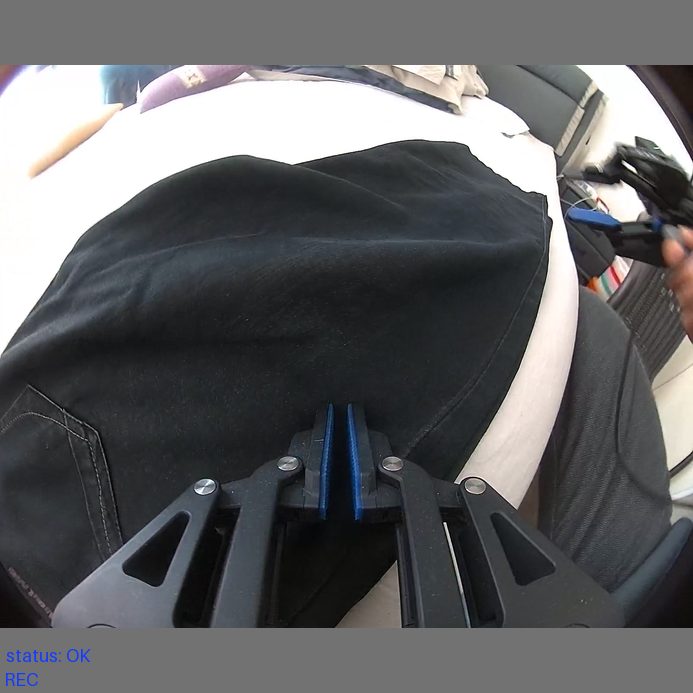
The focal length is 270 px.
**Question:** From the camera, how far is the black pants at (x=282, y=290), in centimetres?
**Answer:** Approx. 12.8 centimetres.

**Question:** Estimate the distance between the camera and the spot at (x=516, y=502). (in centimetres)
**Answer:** Approx. 10.9 centimetres.

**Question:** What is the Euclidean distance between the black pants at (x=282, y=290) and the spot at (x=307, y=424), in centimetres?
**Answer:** Approx. 6.5 centimetres.

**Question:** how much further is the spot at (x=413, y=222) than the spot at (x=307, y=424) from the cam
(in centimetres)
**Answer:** Approx. 5.0 centimetres.

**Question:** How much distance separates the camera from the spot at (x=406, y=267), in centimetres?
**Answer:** Approx. 14.4 centimetres.

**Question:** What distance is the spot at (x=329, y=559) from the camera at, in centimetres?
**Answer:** Approx. 9.1 centimetres.

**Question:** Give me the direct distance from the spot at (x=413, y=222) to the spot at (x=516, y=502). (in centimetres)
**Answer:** Approx. 19.0 centimetres.

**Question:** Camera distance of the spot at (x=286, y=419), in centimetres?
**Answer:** Approx. 11.6 centimetres.

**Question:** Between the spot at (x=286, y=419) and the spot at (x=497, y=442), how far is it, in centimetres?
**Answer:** Approx. 11.3 centimetres.

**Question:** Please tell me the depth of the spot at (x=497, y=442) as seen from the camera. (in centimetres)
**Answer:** Approx. 12.3 centimetres.

